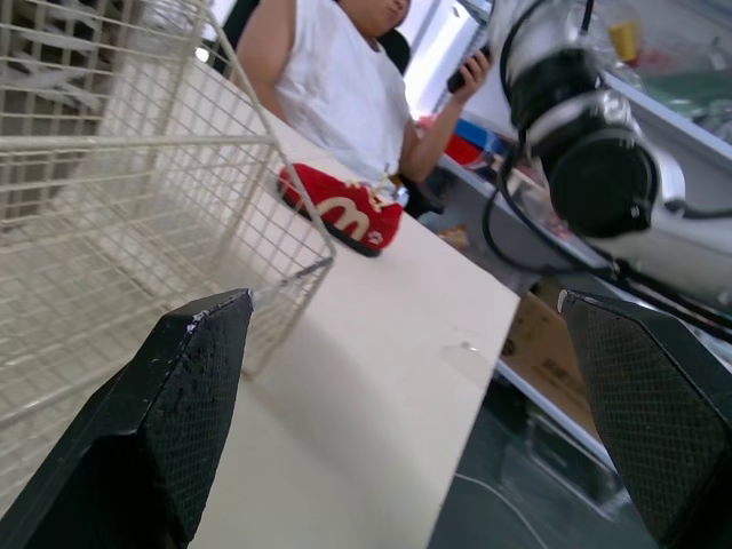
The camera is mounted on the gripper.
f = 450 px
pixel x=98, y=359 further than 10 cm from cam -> Yes.
